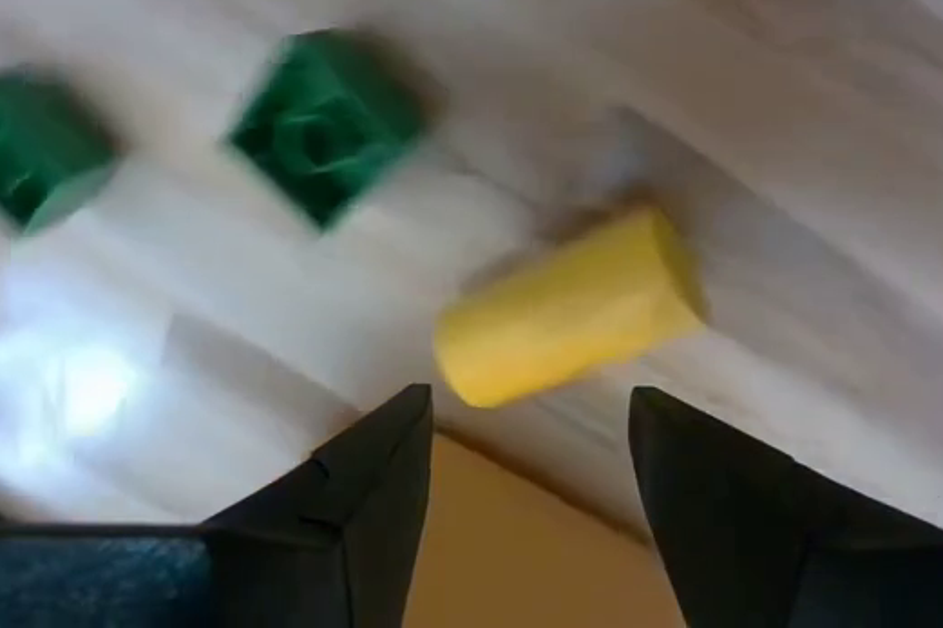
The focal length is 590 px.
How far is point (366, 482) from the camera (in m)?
0.068
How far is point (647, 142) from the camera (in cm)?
13.4
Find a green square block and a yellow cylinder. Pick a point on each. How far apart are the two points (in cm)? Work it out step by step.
Green square block: at (332, 123), depth ≈ 13.0 cm
Yellow cylinder: at (565, 319), depth ≈ 13.2 cm
Offset in the image plane ≈ 6.8 cm
Depth offset = 13.2 - 13.0 = 0.2 cm
Distance = √(offset in the image plane² + depth offset²) = √(6.8² + 0.2²) = 6.8 cm
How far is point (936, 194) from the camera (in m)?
0.125
